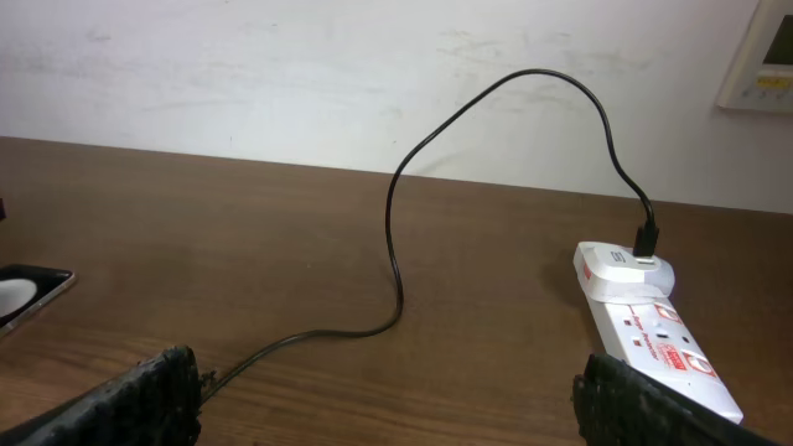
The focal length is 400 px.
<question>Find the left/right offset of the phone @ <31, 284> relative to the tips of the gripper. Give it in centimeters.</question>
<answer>33.0 to the left</answer>
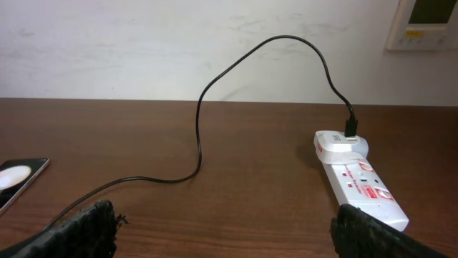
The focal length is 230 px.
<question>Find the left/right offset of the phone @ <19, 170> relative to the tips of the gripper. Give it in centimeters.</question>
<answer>33.6 to the left</answer>
